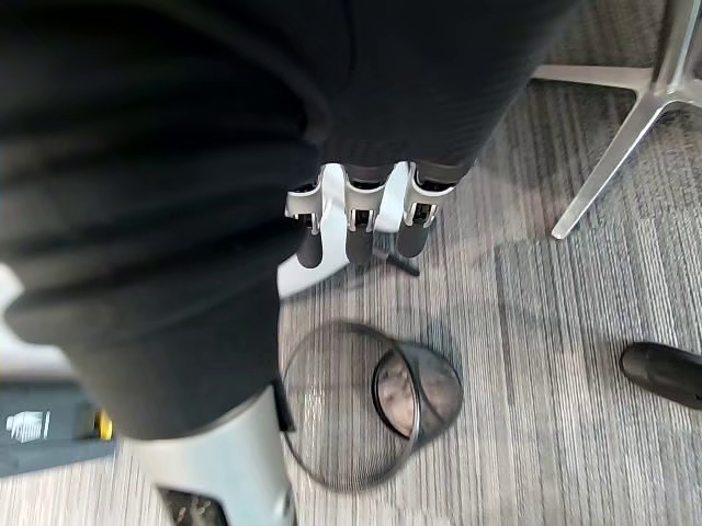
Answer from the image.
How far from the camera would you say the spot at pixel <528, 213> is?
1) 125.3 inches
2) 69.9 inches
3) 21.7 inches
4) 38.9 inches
3
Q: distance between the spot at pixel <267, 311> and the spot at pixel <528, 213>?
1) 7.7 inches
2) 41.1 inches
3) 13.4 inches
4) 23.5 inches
4
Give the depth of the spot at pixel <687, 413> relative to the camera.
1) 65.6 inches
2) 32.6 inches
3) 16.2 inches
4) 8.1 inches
3
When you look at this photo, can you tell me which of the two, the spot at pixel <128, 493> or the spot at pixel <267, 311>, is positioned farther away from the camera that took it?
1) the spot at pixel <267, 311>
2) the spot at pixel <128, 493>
2
